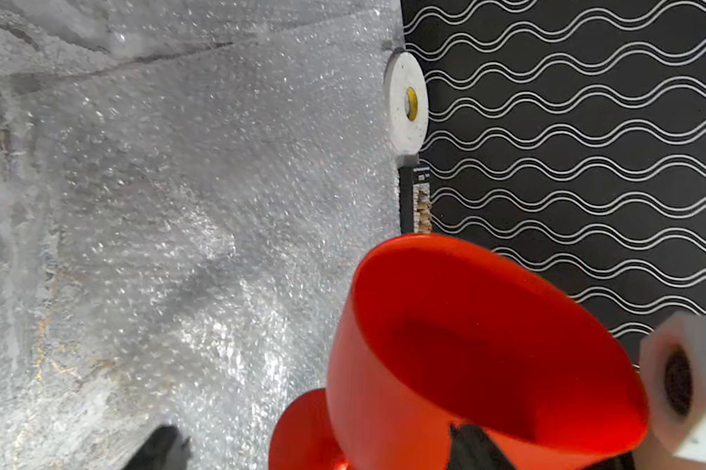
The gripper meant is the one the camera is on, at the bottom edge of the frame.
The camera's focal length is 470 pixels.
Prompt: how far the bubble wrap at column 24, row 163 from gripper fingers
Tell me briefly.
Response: Roughly 21.7 centimeters.

